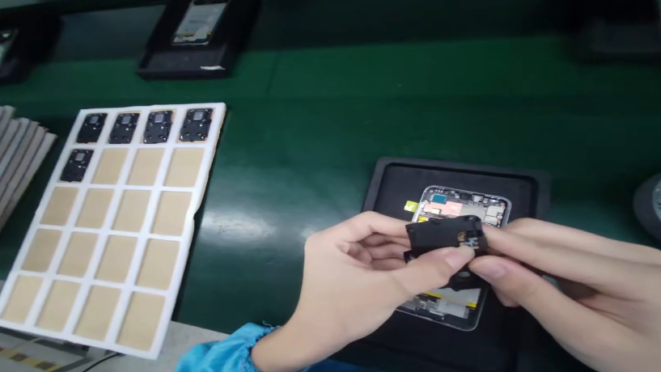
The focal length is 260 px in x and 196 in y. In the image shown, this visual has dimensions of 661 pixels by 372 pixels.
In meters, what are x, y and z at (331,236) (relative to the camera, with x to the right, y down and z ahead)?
(0.000, 0.046, 0.177)

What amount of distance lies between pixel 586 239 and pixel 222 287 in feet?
0.97

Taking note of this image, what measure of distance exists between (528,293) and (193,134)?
1.287ft

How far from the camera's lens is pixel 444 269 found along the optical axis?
14.8cm

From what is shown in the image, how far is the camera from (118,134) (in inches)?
14.07

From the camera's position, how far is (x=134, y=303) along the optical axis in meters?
0.26

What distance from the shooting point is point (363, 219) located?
0.18 metres

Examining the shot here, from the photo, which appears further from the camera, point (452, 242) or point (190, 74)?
point (190, 74)

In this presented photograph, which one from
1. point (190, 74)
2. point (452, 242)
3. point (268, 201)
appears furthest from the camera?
point (190, 74)

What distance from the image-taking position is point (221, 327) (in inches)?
9.41

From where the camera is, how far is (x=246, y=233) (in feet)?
0.94

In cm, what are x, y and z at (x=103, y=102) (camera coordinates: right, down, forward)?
(-36.8, -17.8, 39.3)

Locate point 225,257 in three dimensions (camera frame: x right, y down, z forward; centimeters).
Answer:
(-12.1, 11.0, 27.7)

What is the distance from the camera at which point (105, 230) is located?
297 millimetres

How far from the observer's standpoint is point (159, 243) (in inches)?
11.23

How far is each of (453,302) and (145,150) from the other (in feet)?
1.44

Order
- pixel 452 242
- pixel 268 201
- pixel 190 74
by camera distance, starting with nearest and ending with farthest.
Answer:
1. pixel 452 242
2. pixel 268 201
3. pixel 190 74

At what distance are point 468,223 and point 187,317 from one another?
0.998ft

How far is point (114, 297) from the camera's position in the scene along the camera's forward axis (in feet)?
0.85

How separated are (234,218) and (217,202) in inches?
1.58

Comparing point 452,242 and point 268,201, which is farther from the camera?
point 268,201

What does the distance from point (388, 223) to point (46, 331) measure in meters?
0.42
